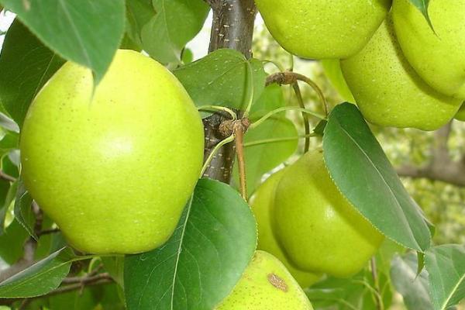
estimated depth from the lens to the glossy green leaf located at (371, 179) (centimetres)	53
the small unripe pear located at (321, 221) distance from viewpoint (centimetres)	61
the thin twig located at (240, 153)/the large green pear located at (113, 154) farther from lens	thin twig
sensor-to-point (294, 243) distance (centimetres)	63
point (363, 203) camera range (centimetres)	51
